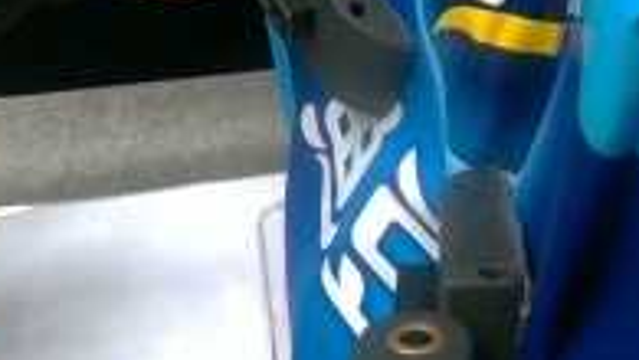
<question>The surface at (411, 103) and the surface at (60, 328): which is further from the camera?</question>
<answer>the surface at (60, 328)</answer>
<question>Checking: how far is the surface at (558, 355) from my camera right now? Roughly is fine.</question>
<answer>72 mm</answer>
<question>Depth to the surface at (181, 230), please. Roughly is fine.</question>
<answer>421 mm</answer>
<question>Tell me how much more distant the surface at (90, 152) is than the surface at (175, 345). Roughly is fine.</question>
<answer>1090 mm</answer>
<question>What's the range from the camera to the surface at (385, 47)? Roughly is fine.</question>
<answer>124 mm</answer>
